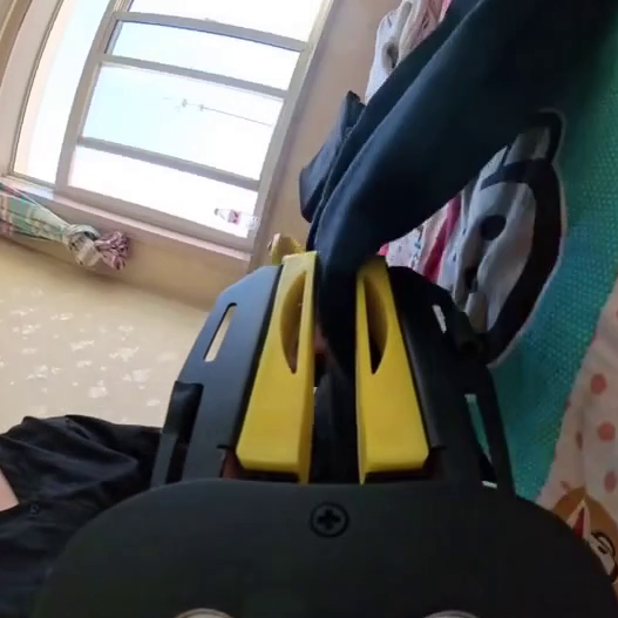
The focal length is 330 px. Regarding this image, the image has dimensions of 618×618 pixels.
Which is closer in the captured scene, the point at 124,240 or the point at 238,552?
the point at 238,552

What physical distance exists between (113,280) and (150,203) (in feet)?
1.593

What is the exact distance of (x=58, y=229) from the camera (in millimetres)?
1425

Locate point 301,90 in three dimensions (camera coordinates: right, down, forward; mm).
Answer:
(-45, -1007, 1306)

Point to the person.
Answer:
(0, 503)

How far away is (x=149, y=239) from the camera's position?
1.600 metres

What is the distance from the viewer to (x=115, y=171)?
1628 mm

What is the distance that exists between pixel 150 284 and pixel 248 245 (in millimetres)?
587

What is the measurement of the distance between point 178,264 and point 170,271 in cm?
6.4

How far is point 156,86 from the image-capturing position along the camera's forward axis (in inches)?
57.51

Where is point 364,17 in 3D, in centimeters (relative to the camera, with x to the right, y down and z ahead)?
(24.2, -135.4, 112.5)

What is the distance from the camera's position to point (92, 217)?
1555mm

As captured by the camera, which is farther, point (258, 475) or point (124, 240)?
point (124, 240)

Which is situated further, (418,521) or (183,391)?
(183,391)

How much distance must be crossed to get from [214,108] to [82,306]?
121.8 cm

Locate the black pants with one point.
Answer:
(528, 20)

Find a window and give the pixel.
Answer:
(176, 103)

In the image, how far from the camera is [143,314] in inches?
58.38

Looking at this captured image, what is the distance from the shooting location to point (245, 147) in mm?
1607

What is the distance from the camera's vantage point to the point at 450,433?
6.5cm

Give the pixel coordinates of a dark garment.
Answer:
[347,154]
